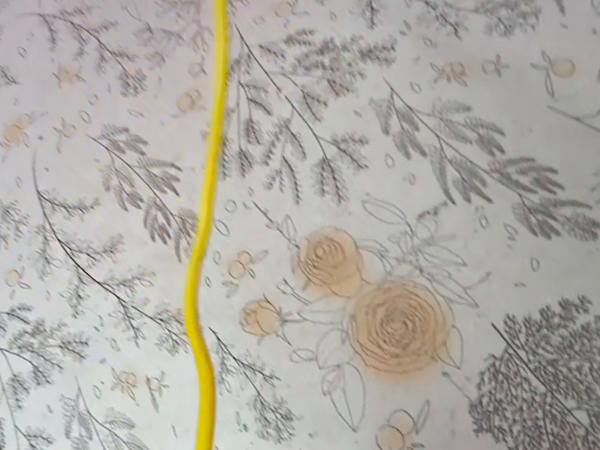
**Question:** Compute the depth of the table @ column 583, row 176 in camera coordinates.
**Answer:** The table @ column 583, row 176 has a depth from the camera of 0.26 metres.

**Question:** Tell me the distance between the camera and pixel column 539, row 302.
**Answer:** The depth at pixel column 539, row 302 is 0.24 metres.

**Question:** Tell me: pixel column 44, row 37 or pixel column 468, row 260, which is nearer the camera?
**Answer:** Between pixel column 468, row 260 and pixel column 44, row 37, the nearer to the camera turns out to be pixel column 468, row 260.

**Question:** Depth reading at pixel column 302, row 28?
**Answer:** In this image, the depth of pixel column 302, row 28 is roughly 0.32 metres.

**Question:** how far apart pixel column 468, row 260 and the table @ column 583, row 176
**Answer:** The straight-line distance between pixel column 468, row 260 and the table @ column 583, row 176 is 0.05 metres.

